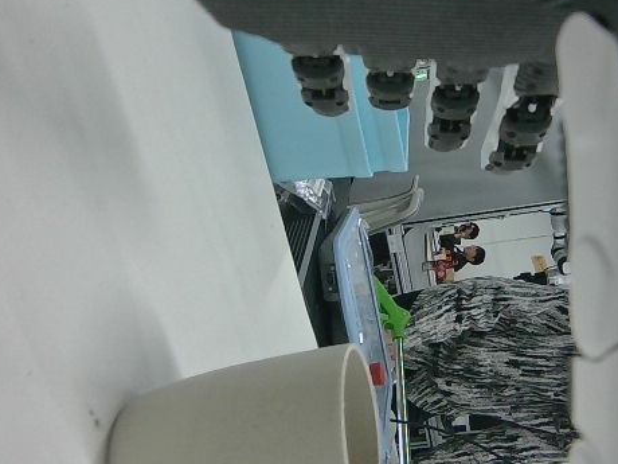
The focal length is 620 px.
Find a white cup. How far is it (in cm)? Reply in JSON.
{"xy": [263, 445], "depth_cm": 23.9}
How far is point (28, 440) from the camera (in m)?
0.221
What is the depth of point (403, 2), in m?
0.081
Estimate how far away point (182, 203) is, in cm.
36.8
